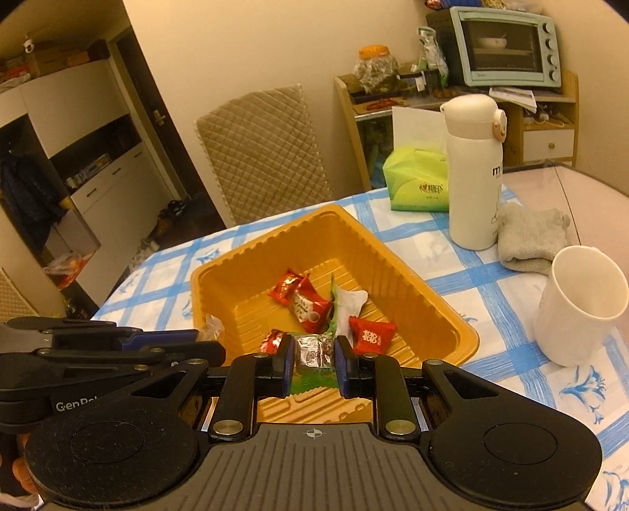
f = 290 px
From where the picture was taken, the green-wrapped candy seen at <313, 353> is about 127 mm away.
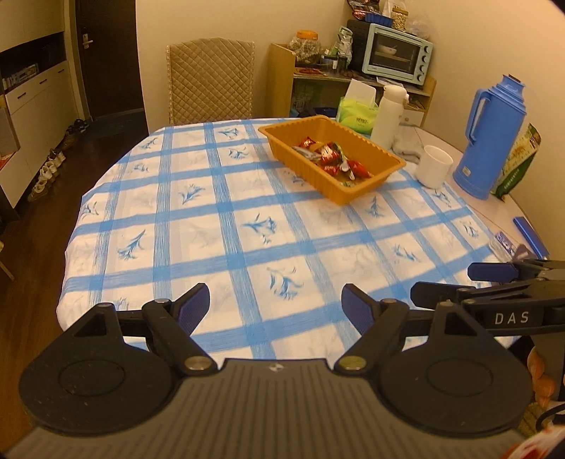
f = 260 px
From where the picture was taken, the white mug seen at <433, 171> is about 546 mm away.
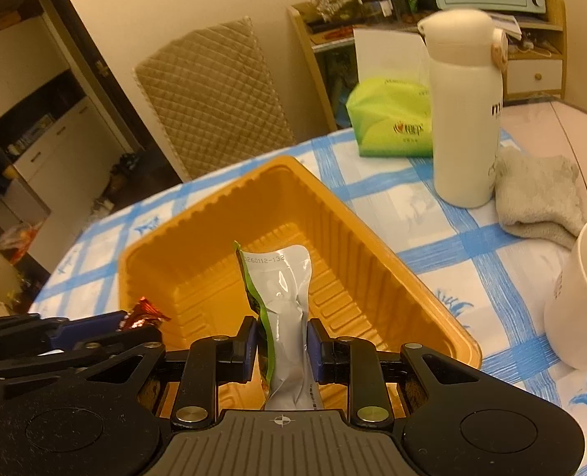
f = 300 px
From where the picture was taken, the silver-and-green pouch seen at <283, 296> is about 133 mm away.
